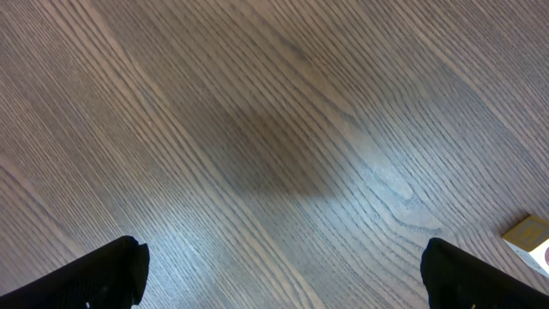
the wooden cube located at (527, 239) side-to-side offset:
right by 7.5 inches
